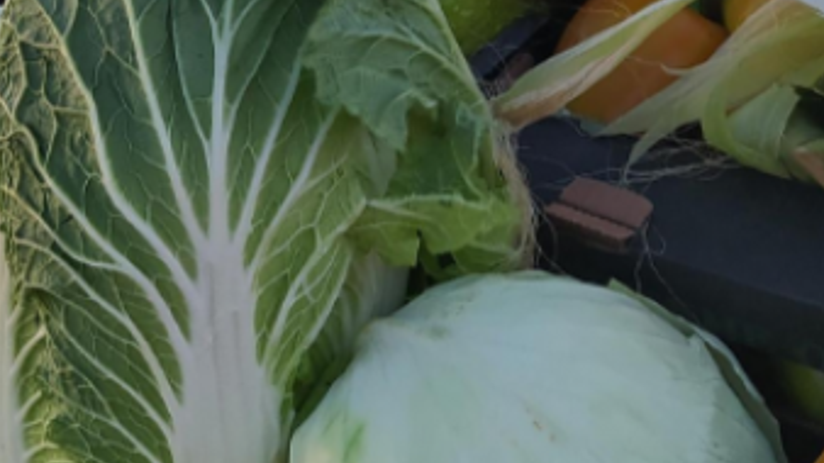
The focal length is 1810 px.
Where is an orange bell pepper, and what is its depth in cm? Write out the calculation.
Position in the image: (642, 62)
Edge pixels: (569, 106), (703, 15)
Size in pixels = sqrt((703 - 569)^2 + (106 - 15)^2) = 162 px
Actual size: about 7.0 cm
Depth = focal length * actual size / size in pixels = 1810 * 7.0 / 162 = 78.2 cm
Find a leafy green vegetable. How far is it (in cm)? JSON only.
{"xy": [206, 171], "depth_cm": 62.5}
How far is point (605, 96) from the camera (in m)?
0.789
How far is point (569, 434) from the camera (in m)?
0.609
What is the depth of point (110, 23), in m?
0.634
